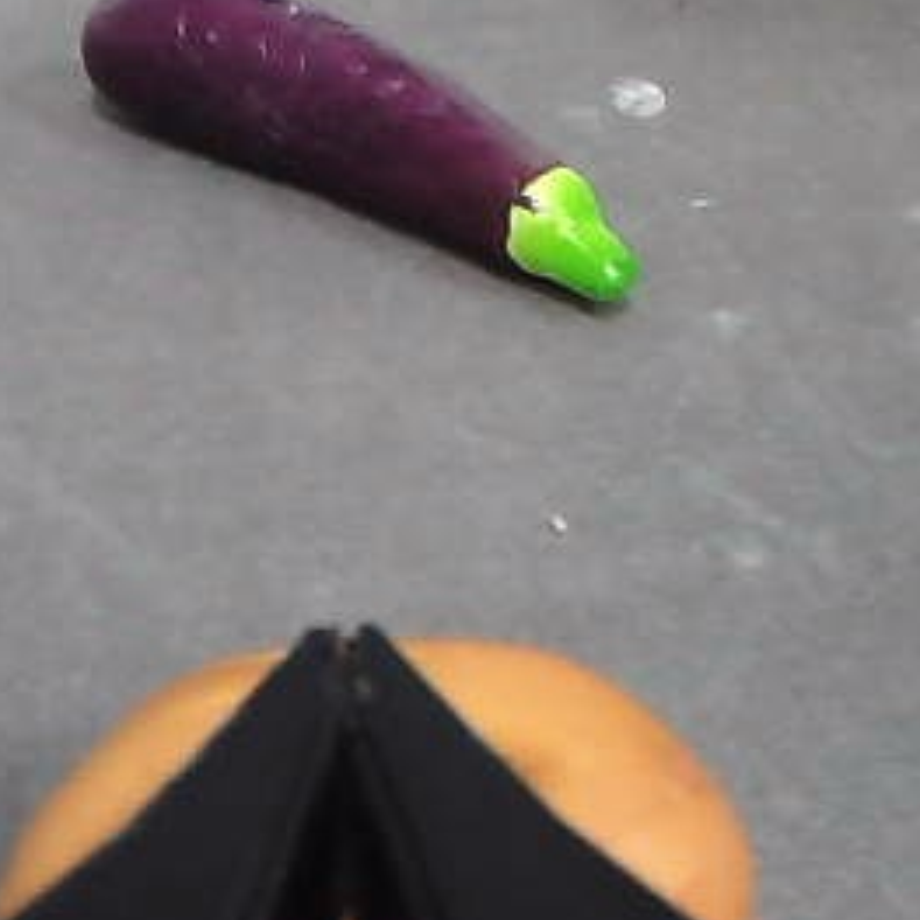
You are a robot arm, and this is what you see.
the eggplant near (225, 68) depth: 39.8 cm
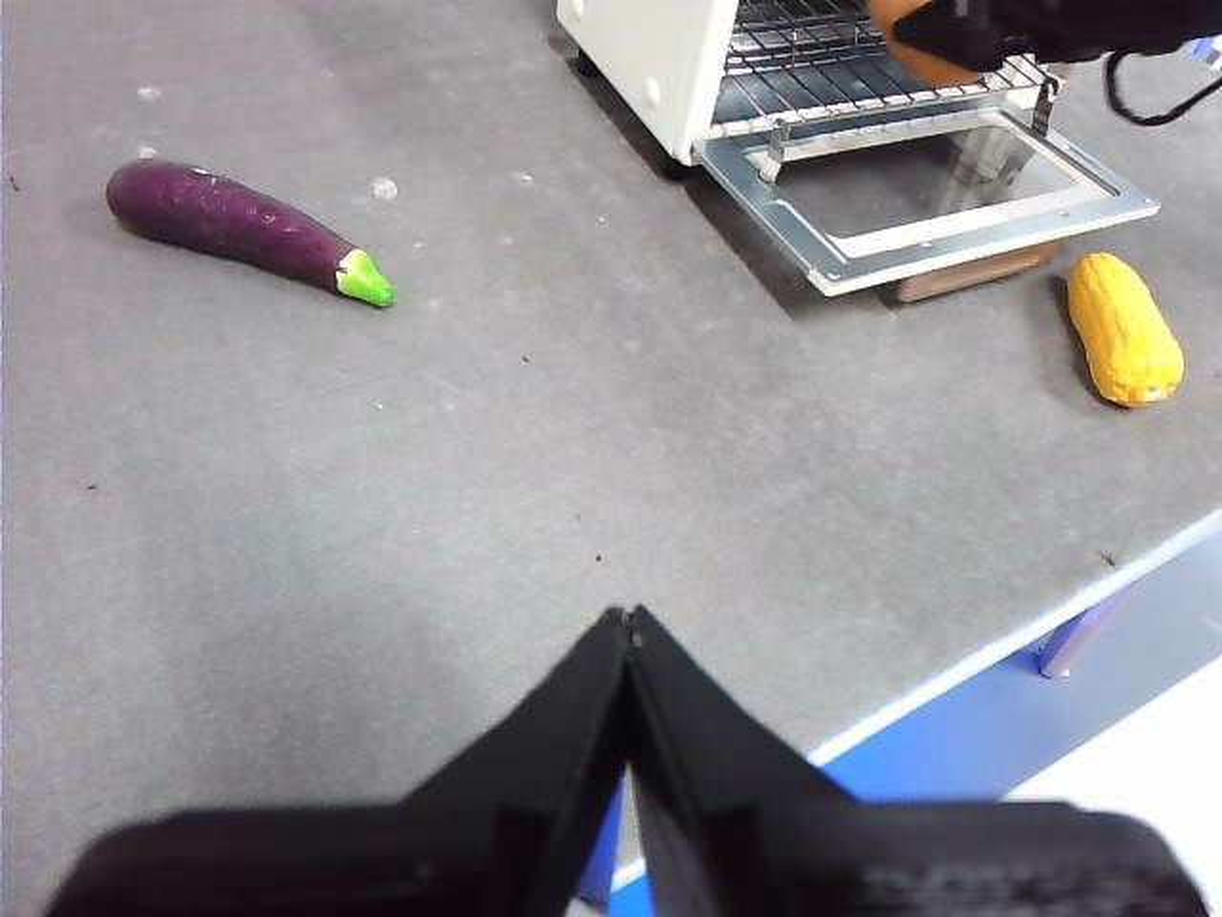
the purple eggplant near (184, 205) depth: 47.4 cm
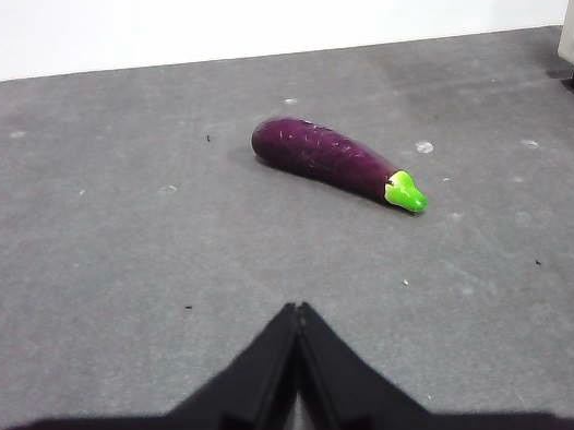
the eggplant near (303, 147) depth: 40.1 cm
